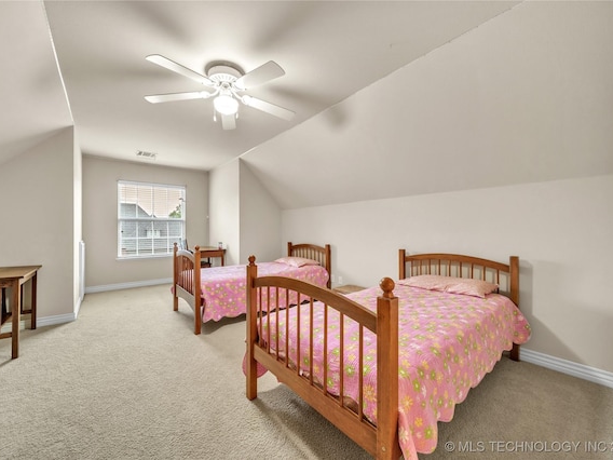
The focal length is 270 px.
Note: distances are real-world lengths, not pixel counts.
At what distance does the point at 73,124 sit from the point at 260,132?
91.1 inches

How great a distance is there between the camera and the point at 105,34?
1751 mm

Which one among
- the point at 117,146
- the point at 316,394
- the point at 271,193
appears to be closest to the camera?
the point at 316,394

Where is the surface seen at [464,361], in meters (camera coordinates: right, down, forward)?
(0.96, 0.80, 1.68)

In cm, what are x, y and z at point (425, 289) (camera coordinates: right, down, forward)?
(121, 61, 281)

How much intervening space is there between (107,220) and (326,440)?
5.36 metres

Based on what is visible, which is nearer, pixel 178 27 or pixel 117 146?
pixel 178 27

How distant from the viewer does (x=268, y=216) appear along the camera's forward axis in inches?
205

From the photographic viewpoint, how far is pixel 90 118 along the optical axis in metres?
3.09

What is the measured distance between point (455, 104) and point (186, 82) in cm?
233

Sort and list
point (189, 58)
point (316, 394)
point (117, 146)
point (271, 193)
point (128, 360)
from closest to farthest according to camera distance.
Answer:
point (316, 394)
point (189, 58)
point (128, 360)
point (117, 146)
point (271, 193)

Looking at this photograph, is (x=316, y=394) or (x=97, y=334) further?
(x=97, y=334)

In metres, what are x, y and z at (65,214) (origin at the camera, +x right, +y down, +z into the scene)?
(-3.06, -0.20, 3.29)

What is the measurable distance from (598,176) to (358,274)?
8.53ft

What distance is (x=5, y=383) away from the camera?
203 centimetres

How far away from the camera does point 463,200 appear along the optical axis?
3008 millimetres

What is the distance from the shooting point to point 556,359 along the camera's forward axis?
96.6 inches

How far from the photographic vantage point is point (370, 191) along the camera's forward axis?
3729 millimetres

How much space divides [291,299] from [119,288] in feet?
12.0

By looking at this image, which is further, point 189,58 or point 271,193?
point 271,193

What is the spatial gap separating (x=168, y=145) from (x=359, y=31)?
3364 mm

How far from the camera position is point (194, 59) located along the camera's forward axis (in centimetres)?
203

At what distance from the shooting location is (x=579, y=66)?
1809 mm
